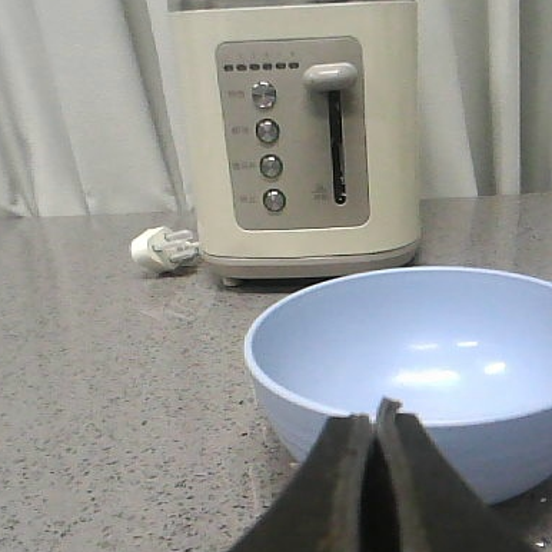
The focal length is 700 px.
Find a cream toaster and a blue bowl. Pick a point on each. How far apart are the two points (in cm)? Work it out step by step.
Cream toaster: pixel (295, 138), depth: about 41.4 cm
Blue bowl: pixel (432, 375), depth: about 31.3 cm
Difference in the image plane: about 14.8 cm
Depth difference = 41.4 - 31.3 = 10.1 cm
Straight-line distance = sqrt(difference in the image plane^2 + depth difference^2) = sqrt(14.8^2 + 10.1^2) = 17.9 cm
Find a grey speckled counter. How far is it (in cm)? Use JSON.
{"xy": [40, 444], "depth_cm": 30.4}
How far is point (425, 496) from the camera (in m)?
0.08
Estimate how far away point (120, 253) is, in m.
0.57
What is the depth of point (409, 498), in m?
0.08
